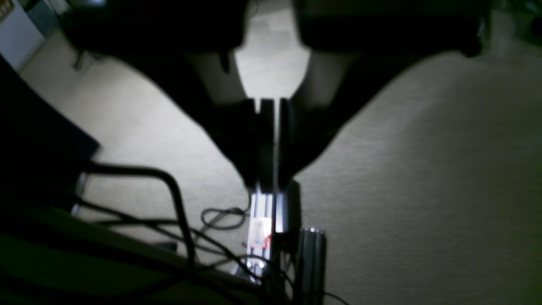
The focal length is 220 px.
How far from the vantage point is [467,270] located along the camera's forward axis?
1.592ft

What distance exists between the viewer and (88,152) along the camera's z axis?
138mm
